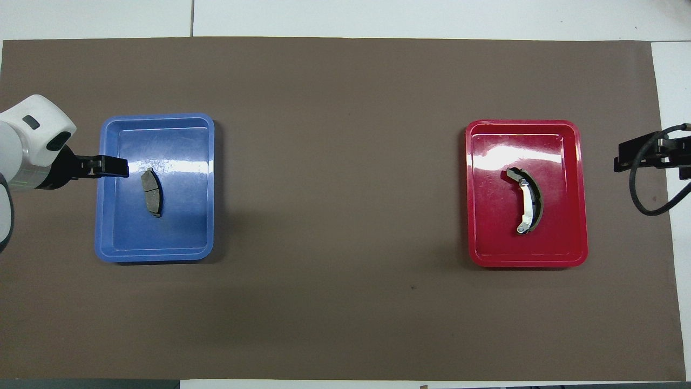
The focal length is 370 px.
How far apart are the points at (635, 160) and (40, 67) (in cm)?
123.0
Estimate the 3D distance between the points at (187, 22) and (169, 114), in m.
0.24
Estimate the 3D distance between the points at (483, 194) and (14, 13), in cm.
123.0
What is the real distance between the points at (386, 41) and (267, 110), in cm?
33.3
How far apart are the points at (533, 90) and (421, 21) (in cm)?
31.8
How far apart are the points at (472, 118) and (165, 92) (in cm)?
73.5
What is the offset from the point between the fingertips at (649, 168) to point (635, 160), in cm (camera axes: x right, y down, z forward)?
-7.0, -0.6, -6.3
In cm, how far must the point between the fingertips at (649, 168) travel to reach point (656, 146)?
11.8
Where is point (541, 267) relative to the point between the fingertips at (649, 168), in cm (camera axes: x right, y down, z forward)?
0.0, 19.7, 28.9
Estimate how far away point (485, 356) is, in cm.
81.6
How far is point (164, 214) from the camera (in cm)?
84.8
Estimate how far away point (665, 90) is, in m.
0.88
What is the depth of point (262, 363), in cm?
81.5
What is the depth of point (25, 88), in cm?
88.9
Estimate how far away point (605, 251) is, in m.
0.84
